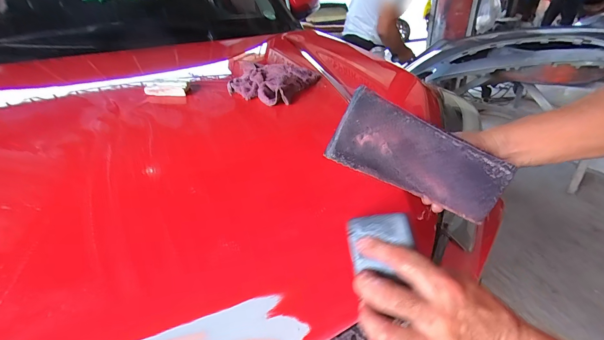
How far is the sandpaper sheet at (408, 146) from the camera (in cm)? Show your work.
Endpoints: (341, 119), (499, 198)
True span: about 20.6 cm
Apparent span = sqrt((499 - 341)^2 + (198 - 119)^2) = 177 px
Focal length: about 300 px
Depth = focal length * true span / apparent span = 300 * 20.6 / 177 = 34.9 cm
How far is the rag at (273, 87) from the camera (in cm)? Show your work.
Endpoints: (227, 83), (317, 82)
True span: about 17.5 cm
Apparent span = sqrt((317 - 227)^2 + (83 - 82)^2) = 90 px
Depth = focal length * true span / apparent span = 300 * 17.5 / 90 = 58.3 cm
